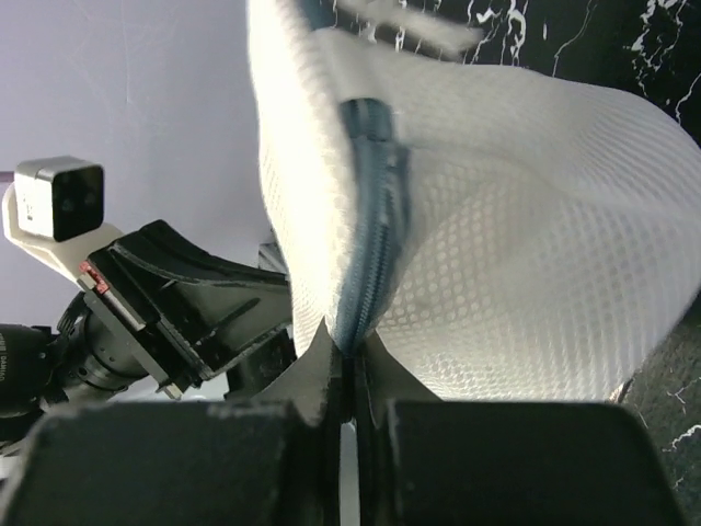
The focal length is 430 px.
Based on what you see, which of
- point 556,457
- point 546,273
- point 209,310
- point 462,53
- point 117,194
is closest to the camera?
point 556,457

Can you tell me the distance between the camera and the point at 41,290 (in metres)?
0.644

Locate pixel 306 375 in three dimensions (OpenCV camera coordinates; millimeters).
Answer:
(-10, 23, 92)

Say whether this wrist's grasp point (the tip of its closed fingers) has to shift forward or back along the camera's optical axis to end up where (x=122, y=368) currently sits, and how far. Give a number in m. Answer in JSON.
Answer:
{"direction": "forward", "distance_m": 0.117}

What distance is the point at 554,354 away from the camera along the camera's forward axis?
0.460ft

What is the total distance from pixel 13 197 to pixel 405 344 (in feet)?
0.758

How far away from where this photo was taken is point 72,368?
269 mm

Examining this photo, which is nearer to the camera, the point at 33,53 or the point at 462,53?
the point at 462,53

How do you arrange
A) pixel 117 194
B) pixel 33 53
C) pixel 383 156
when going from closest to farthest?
pixel 383 156 → pixel 33 53 → pixel 117 194

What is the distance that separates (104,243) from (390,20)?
0.348 metres

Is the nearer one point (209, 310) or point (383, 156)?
point (383, 156)

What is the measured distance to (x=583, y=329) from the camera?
0.454 feet

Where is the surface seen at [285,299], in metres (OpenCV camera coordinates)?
(-0.041, 0.019, 0.252)

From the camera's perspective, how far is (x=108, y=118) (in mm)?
597

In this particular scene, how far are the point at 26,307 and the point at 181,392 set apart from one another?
1.839 feet

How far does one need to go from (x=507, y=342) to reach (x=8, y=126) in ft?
2.214

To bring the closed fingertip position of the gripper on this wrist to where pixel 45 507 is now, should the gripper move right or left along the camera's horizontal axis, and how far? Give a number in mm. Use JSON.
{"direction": "left", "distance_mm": 20}

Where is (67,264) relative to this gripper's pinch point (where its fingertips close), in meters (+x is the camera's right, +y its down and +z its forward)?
(-0.158, -0.021, 0.087)

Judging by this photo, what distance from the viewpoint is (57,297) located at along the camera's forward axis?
2.160ft

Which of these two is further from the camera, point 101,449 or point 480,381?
point 480,381

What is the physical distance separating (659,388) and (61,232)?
1.183ft

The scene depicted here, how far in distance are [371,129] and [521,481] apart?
0.081 meters

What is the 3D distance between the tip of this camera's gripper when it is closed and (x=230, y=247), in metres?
0.651

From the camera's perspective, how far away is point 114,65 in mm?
576

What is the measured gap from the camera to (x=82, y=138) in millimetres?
591

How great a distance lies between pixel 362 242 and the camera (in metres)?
0.096

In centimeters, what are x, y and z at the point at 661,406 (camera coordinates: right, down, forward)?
(18.5, 8.4, 25.6)
